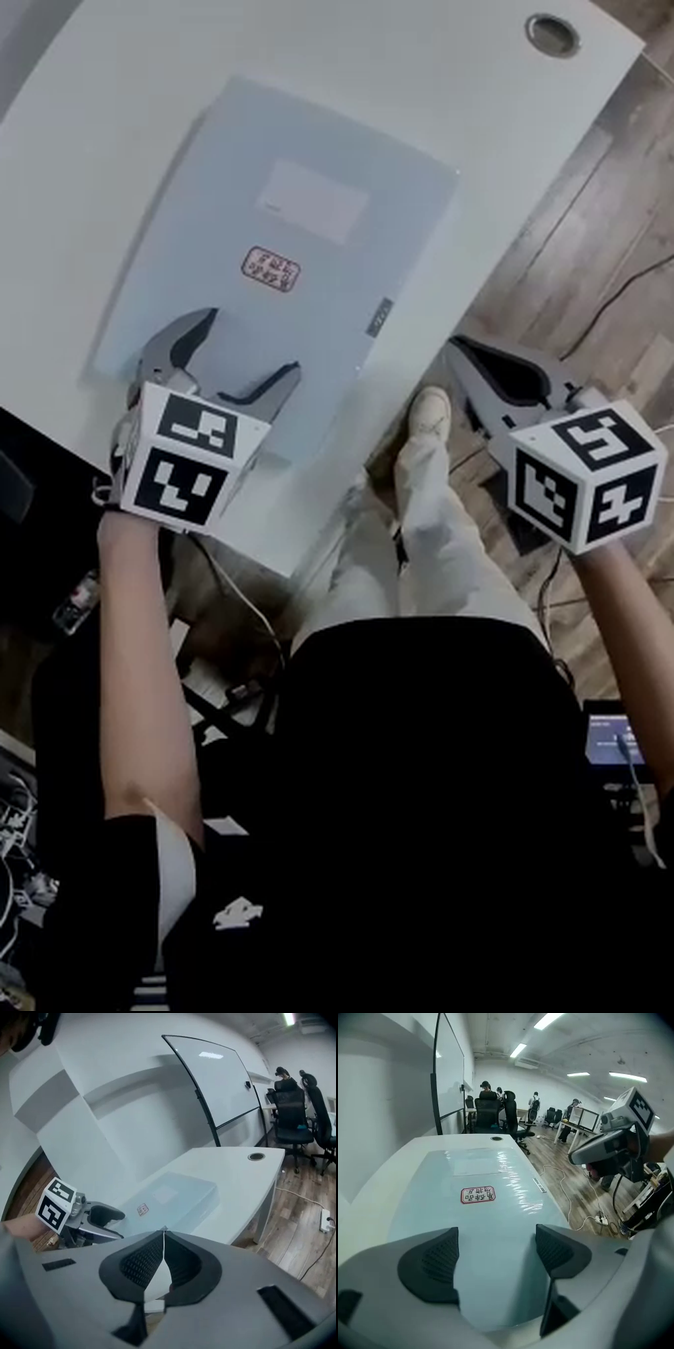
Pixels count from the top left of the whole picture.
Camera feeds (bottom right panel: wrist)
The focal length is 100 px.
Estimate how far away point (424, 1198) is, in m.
0.192
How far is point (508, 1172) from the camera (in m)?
0.285
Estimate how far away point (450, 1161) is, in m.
0.313
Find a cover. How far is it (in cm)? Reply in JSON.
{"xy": [483, 1171], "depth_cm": 28.0}
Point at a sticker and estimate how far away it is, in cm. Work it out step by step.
Pixel: (479, 1195)
Edge pixels: (460, 1197), (495, 1192)
Apparent size = √((495 - 460)² + (1197 - 1192)²) = 35 px
Physical size ≈ 7.5 cm
Depth = focal length × physical size / apparent size = 100 × 7.5 / 35 = 21.4 cm
